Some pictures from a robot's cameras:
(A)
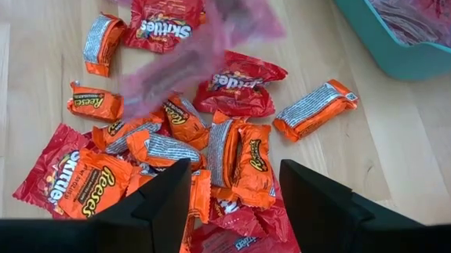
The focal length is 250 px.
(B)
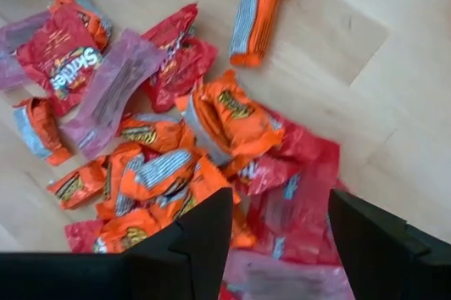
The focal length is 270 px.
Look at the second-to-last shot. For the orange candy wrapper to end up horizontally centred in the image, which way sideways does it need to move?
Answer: Left.
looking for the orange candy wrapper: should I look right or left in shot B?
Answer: Left.
